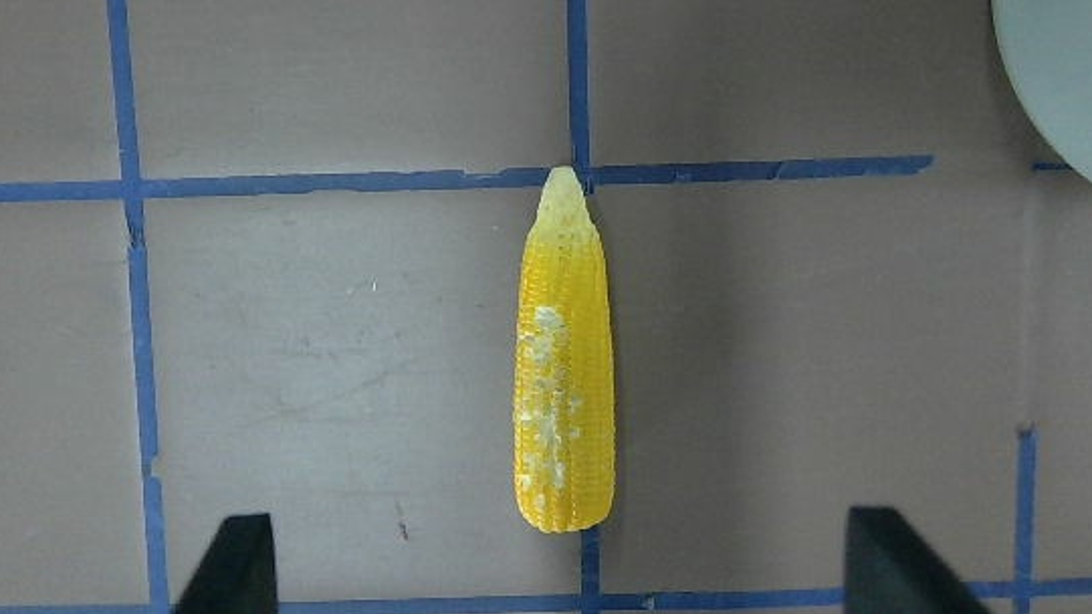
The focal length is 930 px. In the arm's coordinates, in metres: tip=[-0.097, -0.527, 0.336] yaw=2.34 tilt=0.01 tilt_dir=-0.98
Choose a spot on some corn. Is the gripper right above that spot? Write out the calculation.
Corn: pixel (566, 340)
Where the gripper would land: (509, 239)
Error right in the picture: about 0.028 m
Error up in the picture: about -0.048 m
Picture right, in the arm's axes = (cos(yaw), sin(yaw)) = (cos(2.34), sin(2.34)) = (-0.696, 0.718)
Picture up, in the arm's axes = (-sin(yaw), cos(yaw)) = (-0.718, -0.696)
Move = error right * picture right + error up * picture up = 0.028 * (-0.696, 0.718) + (-0.048) * (-0.718, -0.696) = (0.015, 0.054) m
New position = tip + move = (-0.097, -0.527) + (0.015, 0.054) = (-0.082, -0.473) m
Length of the move = sqrt(0.015^2 + 0.054^2) = 0.056 m
Lined up (within 0.02 m)? 0.056 >= 0.02, so no
